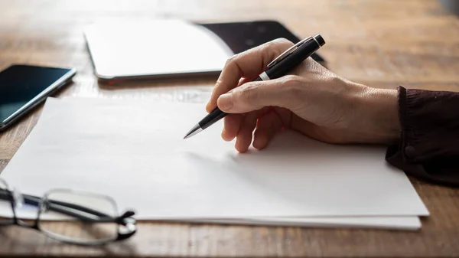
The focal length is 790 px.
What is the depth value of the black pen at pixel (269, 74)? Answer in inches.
23.9 inches.
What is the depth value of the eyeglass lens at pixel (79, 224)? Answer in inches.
20.4 inches.
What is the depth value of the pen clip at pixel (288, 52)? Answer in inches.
24.0 inches.
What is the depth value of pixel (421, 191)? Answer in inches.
22.0 inches.
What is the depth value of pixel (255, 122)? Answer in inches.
24.8 inches.
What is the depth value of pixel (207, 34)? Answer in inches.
30.8 inches.
